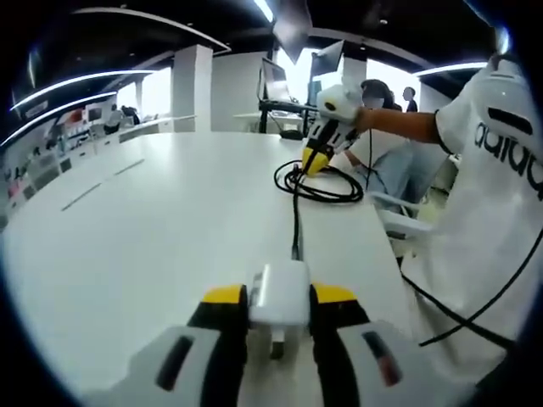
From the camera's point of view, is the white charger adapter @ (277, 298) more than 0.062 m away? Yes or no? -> yes
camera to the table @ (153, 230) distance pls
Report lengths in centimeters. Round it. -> 18 cm from the camera.
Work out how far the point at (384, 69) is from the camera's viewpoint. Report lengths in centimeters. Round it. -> Close to 298 cm.
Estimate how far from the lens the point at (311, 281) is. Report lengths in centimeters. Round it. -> The point at (311, 281) sits about 14 cm away.
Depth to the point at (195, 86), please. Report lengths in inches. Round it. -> I'd estimate 130 in.
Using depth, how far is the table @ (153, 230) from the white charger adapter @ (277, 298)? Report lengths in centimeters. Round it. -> ~18 cm
